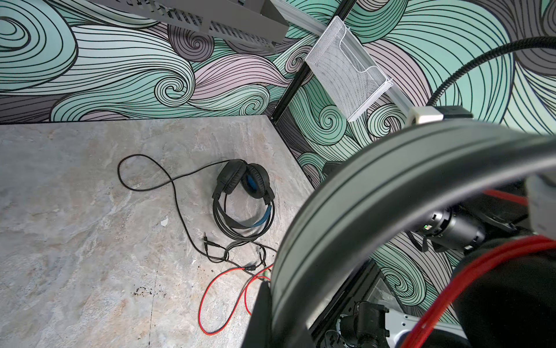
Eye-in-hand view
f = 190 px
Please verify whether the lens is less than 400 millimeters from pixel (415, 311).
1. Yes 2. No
2.
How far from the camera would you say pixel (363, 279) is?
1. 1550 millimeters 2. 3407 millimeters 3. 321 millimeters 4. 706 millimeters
4.
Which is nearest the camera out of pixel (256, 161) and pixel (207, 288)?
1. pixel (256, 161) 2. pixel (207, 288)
2.
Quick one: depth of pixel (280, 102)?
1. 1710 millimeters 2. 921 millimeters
2.
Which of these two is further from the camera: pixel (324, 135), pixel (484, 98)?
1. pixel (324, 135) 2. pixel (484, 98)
1.
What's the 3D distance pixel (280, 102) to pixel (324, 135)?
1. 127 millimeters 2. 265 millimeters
2.
